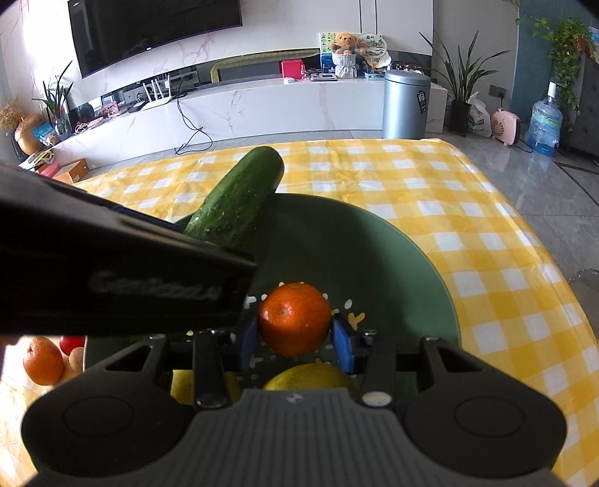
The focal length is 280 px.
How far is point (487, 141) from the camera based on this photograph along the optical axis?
4.808ft

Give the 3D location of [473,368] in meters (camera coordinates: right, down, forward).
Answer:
(0.051, 0.033, 0.064)

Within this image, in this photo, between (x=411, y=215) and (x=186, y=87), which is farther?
(x=186, y=87)

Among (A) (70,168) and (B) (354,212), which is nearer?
(B) (354,212)

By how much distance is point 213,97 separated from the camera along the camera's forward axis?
54.93 inches

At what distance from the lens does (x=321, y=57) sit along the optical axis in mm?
1423

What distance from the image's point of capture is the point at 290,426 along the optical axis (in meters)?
0.047

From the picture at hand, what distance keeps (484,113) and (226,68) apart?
1738mm

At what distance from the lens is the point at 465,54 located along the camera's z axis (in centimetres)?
129.8

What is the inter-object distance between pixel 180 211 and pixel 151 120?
5.072ft

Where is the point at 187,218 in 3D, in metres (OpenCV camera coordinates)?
(-0.075, -0.024, 0.186)

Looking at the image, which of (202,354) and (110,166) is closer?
(202,354)

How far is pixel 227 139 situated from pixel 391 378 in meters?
1.726

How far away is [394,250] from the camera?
16.6 cm

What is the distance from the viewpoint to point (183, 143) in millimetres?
1573

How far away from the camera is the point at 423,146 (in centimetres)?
42.7

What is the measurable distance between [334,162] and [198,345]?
0.362 meters

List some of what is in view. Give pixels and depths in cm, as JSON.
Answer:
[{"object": "orange", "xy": [295, 318], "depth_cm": 12.9}]
